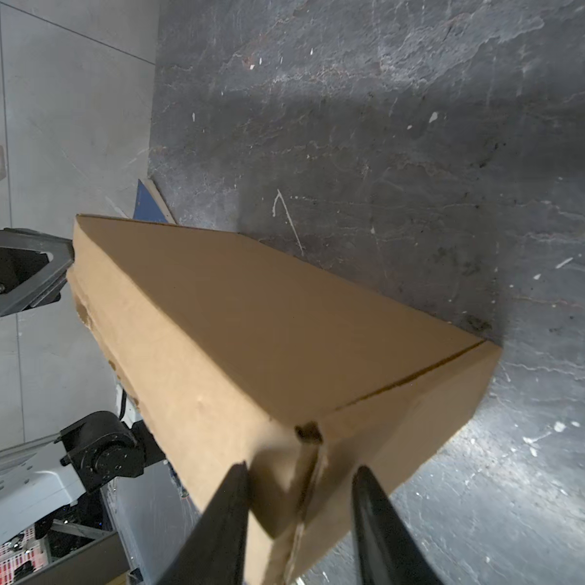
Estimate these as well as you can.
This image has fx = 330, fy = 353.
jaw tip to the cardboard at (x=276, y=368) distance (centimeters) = 3.1
